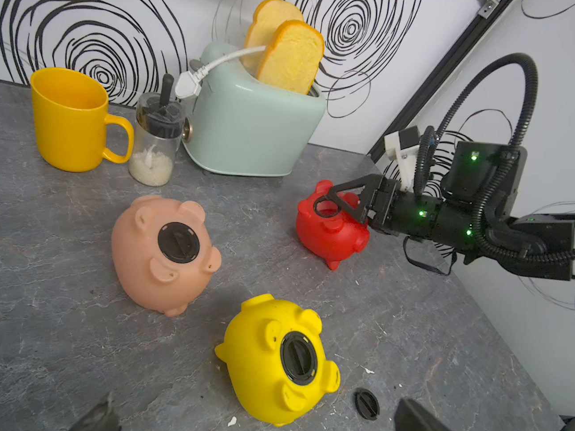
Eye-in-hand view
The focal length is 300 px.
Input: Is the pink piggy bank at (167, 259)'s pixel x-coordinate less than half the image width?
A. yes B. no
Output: A
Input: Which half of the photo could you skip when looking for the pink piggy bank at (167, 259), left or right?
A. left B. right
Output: B
